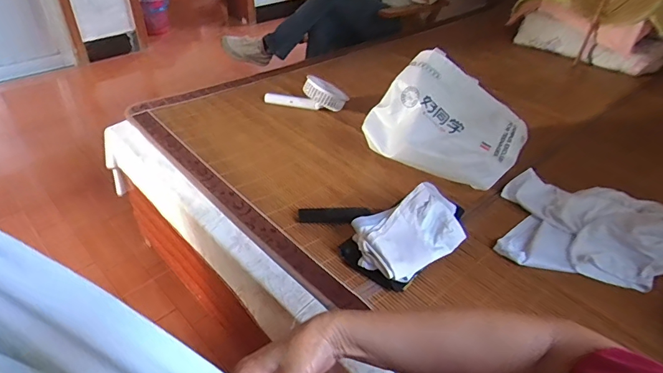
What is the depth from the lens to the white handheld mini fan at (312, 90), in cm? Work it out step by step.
Opposite edges: (265, 93), (345, 104)
Real span across the view ≈ 23.8 cm
Apparent span = sqrt((345 - 265)^2 + (104 - 93)^2) = 81 px
Focal length ≈ 430 px
Distance from the camera = focal length * real span / apparent span = 430 * 23.8 / 81 = 126.3 cm
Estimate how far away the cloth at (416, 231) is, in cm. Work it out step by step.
Opposite edges: (357, 264), (456, 209)
Real span across the view ≈ 20.9 cm
Apparent span = sqrt((456 - 357)^2 + (264 - 209)^2) = 113 px
Distance from the camera = focal length * real span / apparent span = 430 * 20.9 / 113 = 79.5 cm
